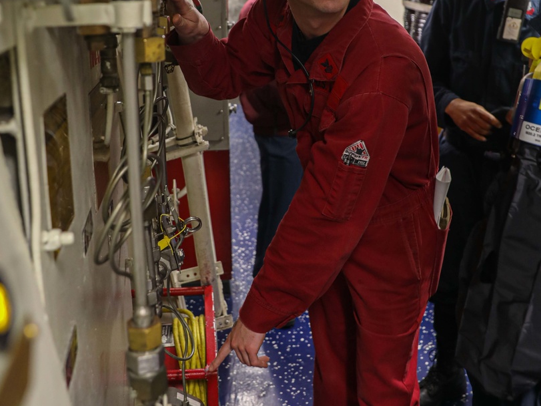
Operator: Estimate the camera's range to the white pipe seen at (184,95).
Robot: 1.47 m
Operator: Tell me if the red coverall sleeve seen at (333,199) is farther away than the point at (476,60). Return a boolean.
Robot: false
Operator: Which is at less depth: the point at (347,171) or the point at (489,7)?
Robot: the point at (347,171)
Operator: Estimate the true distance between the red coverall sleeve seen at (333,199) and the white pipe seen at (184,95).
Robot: 0.49 m
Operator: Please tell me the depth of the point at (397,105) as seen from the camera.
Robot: 1.11 m
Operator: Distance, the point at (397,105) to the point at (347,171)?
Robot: 0.13 m
